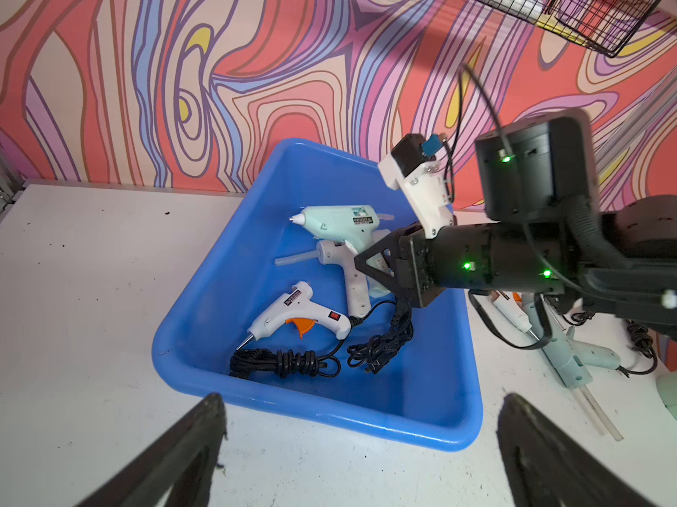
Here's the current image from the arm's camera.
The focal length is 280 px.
Q1. Are my finger tips less than 65 cm off from the storage box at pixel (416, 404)? Return a boolean.
A1. True

Q2. From the tips of the fingers, how far is it to the small white glue gun at pixel (293, 309)?
A2. Approx. 31.5 cm

Q3. What advance is still needed to bring the fingertips level with the mint glue gun at pixel (346, 224)?
A3. Approx. 26.2 cm

